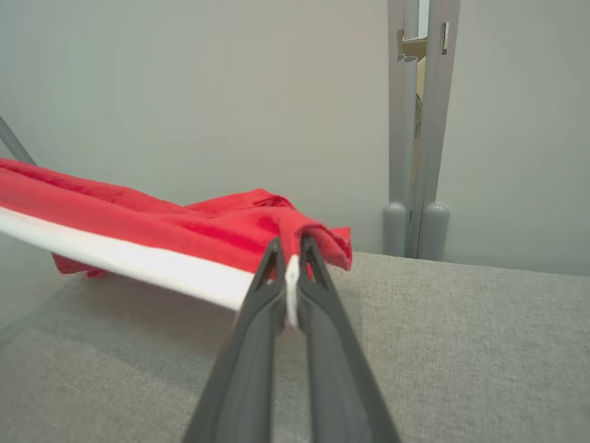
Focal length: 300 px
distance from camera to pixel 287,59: 17.6 inches
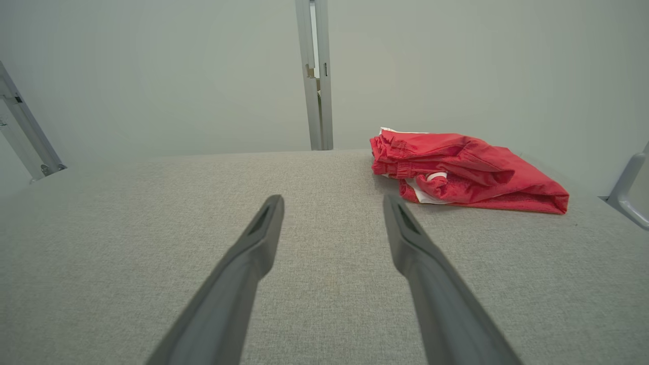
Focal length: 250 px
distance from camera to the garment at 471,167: 11.6 inches
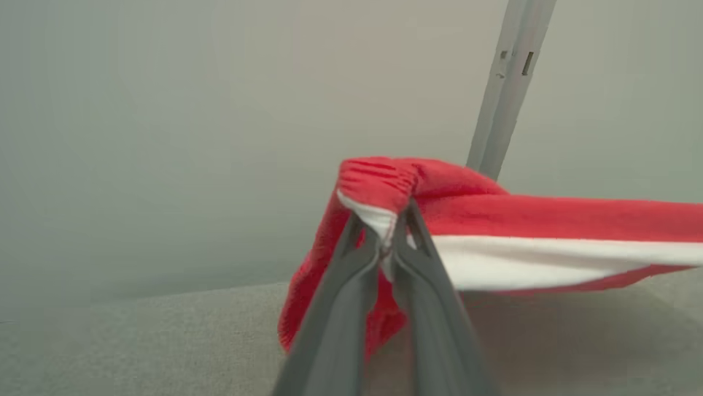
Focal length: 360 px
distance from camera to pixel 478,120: 20.1 inches
